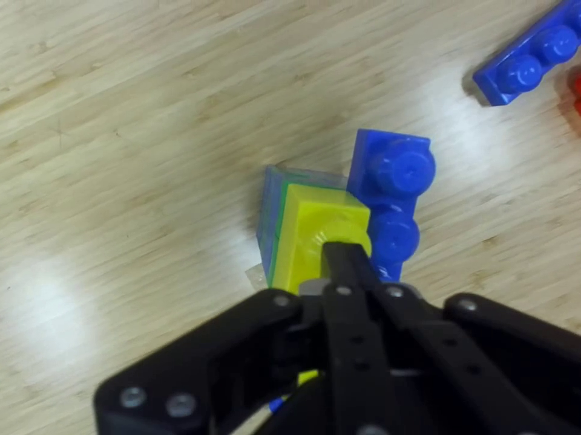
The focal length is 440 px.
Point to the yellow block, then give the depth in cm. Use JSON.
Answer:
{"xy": [314, 217], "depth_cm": 19.2}

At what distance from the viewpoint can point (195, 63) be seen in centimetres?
33.7

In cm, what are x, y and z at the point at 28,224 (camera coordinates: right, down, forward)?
(-21.0, 0.6, 34.7)

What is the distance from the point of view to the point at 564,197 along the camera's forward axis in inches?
15.49

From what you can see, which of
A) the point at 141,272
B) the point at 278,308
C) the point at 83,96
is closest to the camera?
the point at 278,308

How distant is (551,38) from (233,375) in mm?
346

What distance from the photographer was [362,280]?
5.46 inches

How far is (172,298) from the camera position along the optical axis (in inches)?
14.64

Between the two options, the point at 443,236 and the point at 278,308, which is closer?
the point at 278,308

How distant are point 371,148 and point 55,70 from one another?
0.252 metres

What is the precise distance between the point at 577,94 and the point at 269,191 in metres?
0.269

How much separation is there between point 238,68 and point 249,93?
2.0 cm

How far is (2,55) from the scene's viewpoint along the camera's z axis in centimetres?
32.1

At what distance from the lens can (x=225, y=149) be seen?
353 millimetres

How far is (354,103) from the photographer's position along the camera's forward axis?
35.7cm

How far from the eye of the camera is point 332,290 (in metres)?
0.128

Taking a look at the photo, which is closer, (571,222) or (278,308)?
(278,308)

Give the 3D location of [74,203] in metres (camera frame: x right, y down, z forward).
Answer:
(-0.173, -0.011, 0.347)
